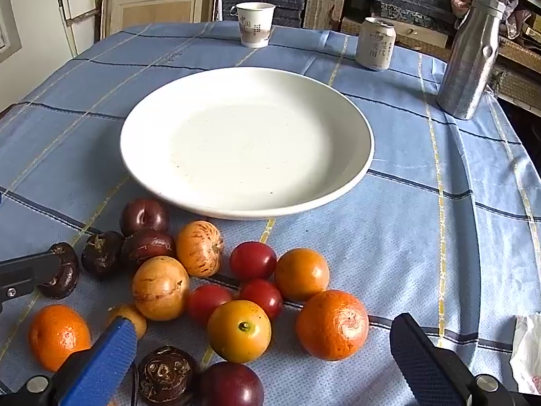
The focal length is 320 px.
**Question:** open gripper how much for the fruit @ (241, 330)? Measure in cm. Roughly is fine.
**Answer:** About 4cm across.

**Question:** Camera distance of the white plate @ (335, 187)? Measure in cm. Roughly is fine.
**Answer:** About 26cm.

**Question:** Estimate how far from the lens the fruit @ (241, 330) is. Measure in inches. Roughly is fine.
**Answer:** The depth is 6in.

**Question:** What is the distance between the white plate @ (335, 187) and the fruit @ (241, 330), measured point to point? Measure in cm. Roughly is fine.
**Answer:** About 15cm apart.

